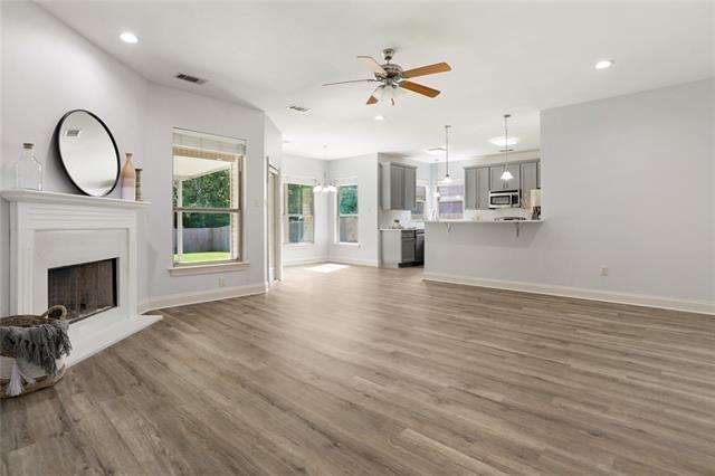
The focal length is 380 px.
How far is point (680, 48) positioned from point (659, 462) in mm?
3960

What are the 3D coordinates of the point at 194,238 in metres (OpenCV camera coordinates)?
(-2.29, 0.01, 5.31)

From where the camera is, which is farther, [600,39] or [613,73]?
[613,73]

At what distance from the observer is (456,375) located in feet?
8.63

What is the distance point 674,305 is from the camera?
467 centimetres

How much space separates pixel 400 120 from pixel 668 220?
156 inches

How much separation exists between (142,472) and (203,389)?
0.81 m

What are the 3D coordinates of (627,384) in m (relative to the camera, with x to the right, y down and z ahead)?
(1.78, 0.97, 2.48)

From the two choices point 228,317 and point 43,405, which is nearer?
point 43,405

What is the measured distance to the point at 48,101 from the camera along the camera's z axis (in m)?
3.14

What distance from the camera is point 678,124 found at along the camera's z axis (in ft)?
15.3

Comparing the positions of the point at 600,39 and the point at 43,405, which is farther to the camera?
the point at 600,39

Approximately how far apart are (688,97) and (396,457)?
18.1 feet

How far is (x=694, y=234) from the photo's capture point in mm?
4578

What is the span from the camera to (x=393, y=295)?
5602 millimetres

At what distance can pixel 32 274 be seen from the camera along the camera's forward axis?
9.18ft

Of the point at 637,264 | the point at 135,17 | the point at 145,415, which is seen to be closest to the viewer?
the point at 145,415

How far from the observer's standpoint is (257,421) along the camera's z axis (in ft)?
6.66

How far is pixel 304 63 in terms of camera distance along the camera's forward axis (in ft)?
13.2

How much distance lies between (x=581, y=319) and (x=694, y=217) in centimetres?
202

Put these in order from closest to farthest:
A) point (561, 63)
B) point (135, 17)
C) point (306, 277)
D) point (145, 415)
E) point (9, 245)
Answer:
point (145, 415)
point (9, 245)
point (135, 17)
point (561, 63)
point (306, 277)

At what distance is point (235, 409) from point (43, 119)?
2869 mm

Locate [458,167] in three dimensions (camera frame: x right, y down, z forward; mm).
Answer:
(2807, -1969, 10453)
